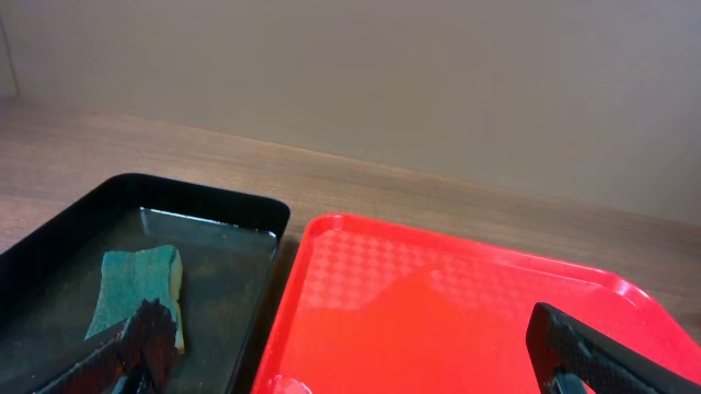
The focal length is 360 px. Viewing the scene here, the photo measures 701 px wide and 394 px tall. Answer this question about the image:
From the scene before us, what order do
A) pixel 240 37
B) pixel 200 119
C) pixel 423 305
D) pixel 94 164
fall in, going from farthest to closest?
pixel 200 119 > pixel 240 37 > pixel 94 164 > pixel 423 305

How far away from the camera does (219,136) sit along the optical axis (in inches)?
23.04

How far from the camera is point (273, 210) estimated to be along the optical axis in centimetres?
37.8

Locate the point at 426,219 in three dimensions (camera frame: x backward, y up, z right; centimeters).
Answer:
(-48.9, -2.9, 10.3)

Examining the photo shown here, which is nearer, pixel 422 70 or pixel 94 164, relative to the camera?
pixel 94 164

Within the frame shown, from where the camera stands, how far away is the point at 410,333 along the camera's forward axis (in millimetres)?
310

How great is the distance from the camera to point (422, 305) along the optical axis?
0.341m

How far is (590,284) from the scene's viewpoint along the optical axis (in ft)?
1.399

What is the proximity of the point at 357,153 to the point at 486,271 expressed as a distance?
0.978 feet

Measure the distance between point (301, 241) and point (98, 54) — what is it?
0.450m

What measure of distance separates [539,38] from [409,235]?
0.365m

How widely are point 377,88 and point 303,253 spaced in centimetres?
31.5

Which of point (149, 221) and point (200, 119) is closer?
point (149, 221)

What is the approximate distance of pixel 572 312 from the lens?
374 millimetres

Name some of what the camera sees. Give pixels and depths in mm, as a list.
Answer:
- sponge (138, 287): 266 mm

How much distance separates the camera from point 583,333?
0.076 m

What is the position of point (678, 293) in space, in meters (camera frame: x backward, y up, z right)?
(-0.451, -0.123, 0.419)

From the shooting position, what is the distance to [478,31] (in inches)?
20.33
